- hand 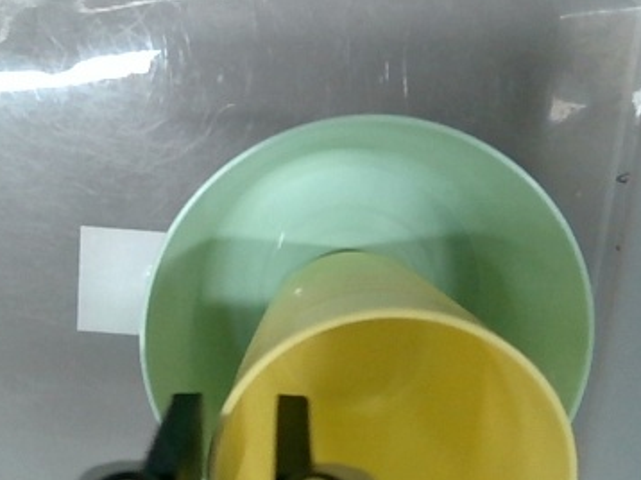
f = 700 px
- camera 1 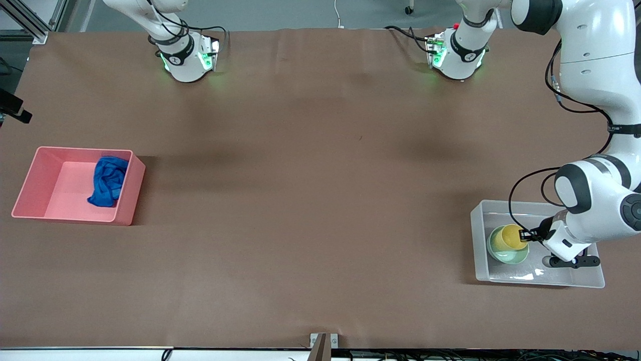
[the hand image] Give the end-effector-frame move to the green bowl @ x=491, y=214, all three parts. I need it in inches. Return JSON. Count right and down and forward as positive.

{"right_in": 2.9, "down_in": -2.1, "forward_in": 2.0}

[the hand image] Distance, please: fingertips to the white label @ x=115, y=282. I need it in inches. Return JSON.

{"result_in": 3.4}

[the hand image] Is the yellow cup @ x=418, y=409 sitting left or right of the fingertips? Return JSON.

{"result": "right"}

